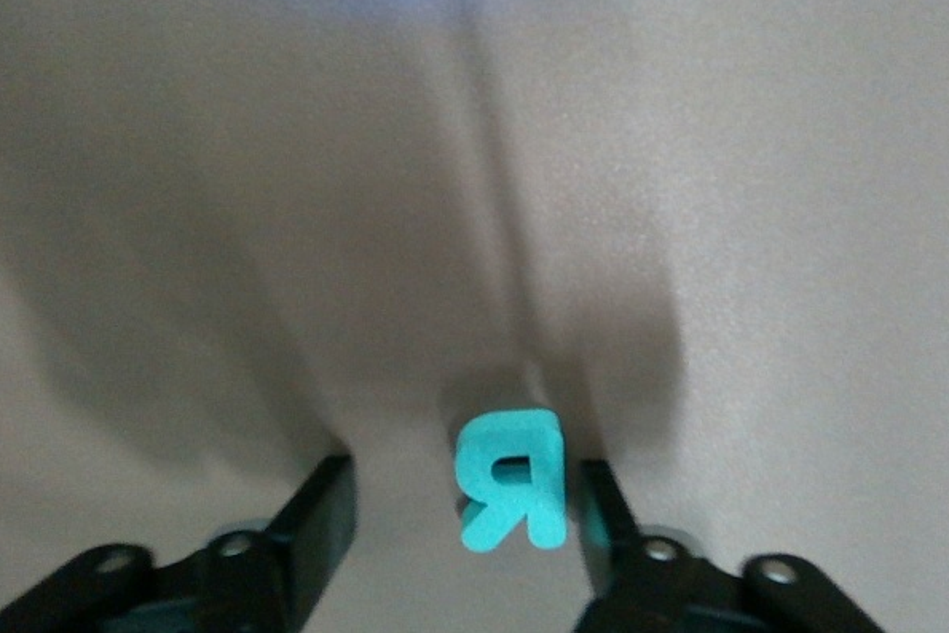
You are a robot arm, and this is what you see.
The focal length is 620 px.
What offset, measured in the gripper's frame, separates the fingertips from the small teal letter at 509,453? right by 11 mm / up by 25 mm / back by 26 mm
